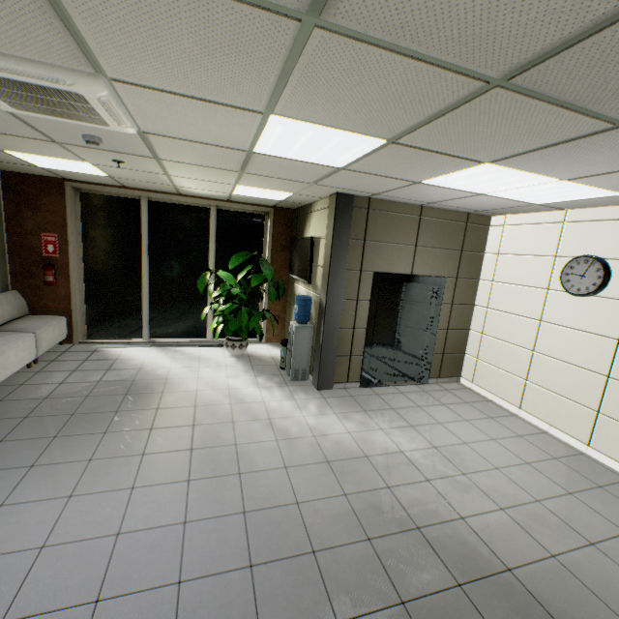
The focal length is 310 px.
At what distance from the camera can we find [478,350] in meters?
5.97

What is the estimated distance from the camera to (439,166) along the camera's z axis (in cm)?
304

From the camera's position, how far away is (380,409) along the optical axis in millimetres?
4914

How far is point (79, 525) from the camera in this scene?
8.32ft

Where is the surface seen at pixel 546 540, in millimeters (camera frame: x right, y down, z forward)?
(2152, 2090, 2805)

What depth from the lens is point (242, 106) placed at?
6.91 ft

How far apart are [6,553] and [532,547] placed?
421cm

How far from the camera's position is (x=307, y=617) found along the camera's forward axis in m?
2.05

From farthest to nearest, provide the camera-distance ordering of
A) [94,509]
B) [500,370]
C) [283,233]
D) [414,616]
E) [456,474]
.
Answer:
[283,233], [500,370], [456,474], [94,509], [414,616]

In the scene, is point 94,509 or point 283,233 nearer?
point 94,509

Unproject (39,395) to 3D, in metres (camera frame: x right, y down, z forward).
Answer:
(-3.87, 1.23, 4.43)

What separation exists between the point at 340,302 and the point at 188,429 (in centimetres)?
292

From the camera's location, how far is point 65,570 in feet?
7.21

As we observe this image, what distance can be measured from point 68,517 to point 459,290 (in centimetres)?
627

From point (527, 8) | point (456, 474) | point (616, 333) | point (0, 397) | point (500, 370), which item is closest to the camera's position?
point (527, 8)

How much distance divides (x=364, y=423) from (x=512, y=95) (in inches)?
157

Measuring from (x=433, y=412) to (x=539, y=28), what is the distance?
4808 millimetres

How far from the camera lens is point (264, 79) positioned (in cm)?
174

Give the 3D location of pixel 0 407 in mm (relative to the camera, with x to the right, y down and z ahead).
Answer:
(-4041, 1284, 4047)

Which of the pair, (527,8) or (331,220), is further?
(331,220)

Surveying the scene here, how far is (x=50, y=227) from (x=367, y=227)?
6.04m

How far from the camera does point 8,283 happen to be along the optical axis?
591 cm
